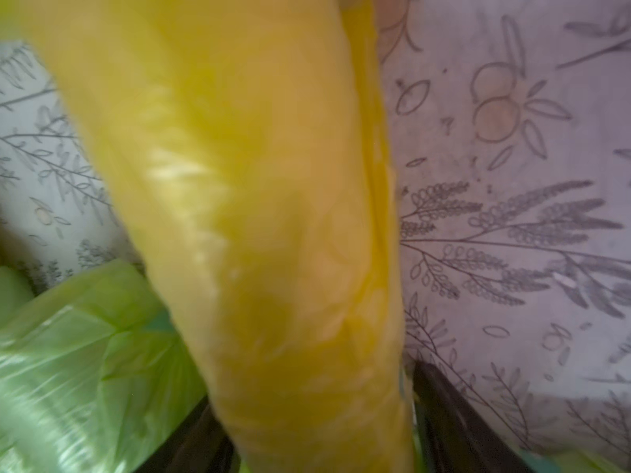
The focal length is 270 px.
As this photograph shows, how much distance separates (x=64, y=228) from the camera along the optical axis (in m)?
0.11

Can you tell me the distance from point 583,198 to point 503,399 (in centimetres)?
7.1

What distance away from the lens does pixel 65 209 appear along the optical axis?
0.353 ft

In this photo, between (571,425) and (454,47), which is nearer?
(454,47)

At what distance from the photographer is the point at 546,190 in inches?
2.64

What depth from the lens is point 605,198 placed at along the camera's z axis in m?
0.06

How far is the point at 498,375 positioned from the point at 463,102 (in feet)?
0.28

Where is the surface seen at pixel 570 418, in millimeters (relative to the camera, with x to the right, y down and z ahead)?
(91, 61, 90)

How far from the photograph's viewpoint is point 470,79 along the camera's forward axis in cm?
6.2

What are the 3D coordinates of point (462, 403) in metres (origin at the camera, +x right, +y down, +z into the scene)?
(0.042, 0.044, 0.073)

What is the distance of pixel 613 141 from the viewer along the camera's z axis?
6.0 centimetres

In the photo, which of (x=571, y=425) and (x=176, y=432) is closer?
(x=176, y=432)

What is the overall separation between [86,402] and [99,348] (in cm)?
1.4

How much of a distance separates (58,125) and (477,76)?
130 mm

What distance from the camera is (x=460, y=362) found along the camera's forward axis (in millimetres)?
92

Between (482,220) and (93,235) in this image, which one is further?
(93,235)

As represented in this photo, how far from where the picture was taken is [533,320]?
0.08 metres

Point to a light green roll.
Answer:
(58,361)
